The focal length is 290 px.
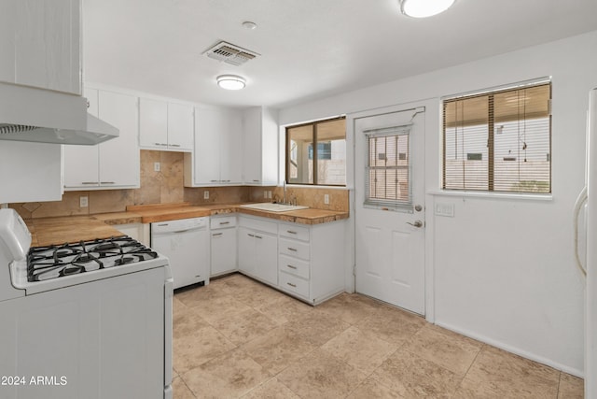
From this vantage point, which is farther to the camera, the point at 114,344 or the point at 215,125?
the point at 215,125

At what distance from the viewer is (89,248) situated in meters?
1.86

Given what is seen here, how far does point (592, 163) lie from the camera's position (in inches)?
53.8

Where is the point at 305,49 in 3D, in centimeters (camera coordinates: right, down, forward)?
(5, -114, 223)

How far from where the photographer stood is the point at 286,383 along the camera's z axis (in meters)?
1.93

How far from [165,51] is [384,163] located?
2256 millimetres

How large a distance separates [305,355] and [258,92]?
8.95 feet

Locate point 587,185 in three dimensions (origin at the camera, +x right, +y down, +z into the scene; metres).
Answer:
(1.43, -0.07, 1.45)

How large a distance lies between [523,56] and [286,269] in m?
2.83

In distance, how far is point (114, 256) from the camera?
1.63 metres

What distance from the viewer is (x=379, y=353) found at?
2248 millimetres

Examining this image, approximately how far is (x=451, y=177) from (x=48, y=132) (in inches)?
113

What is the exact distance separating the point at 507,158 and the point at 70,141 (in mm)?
3061

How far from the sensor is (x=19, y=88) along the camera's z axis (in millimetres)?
923

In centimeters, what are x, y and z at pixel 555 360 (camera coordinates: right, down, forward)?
(184, 115, 209)

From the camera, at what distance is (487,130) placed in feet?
8.02

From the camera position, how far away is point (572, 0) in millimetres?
1598

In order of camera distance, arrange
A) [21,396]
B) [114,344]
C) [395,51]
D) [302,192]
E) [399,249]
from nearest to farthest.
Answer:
[21,396]
[114,344]
[395,51]
[399,249]
[302,192]

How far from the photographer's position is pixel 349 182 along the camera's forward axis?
340cm

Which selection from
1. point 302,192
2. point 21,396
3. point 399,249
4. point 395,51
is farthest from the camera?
point 302,192

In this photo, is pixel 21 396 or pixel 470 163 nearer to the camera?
pixel 21 396

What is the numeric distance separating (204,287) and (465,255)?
9.43ft

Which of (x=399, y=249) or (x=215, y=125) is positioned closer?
(x=399, y=249)
